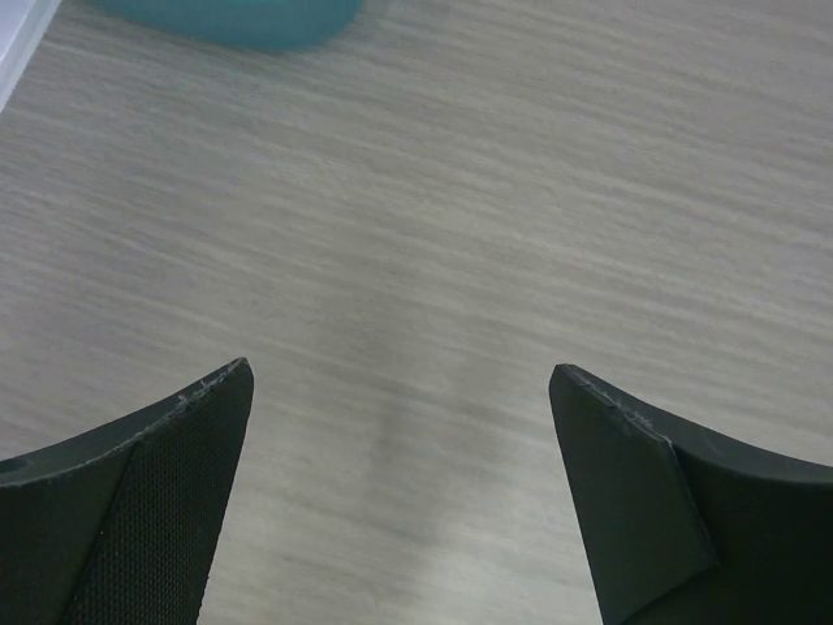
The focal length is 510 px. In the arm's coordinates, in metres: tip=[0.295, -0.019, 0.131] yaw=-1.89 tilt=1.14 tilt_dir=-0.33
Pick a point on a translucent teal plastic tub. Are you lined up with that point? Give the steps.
Translucent teal plastic tub: at (270, 25)
Going straight down, the gripper lands at: (402, 410)
Gap right in the picture: about -0.077 m
Gap up in the picture: about 0.214 m
Picture right, in the arm's axes = (cos(yaw), sin(yaw)) = (cos(-1.89), sin(-1.89)) = (-0.314, -0.949)
Picture up, in the arm's axes = (-sin(yaw), cos(yaw)) = (0.949, -0.314)
Move = gap right * picture right + gap up * picture up = -0.077 * (-0.314, -0.949) + 0.214 * (0.949, -0.314) = (0.227, 0.006) m
Goal = tip + move = (0.295, -0.019) + (0.227, 0.006) = (0.522, -0.013) m
Length of the move = sqrt(0.227^2 + 0.006^2) = 0.227 m
Lined up (within 0.02 m)? 0.227 >= 0.02, so no
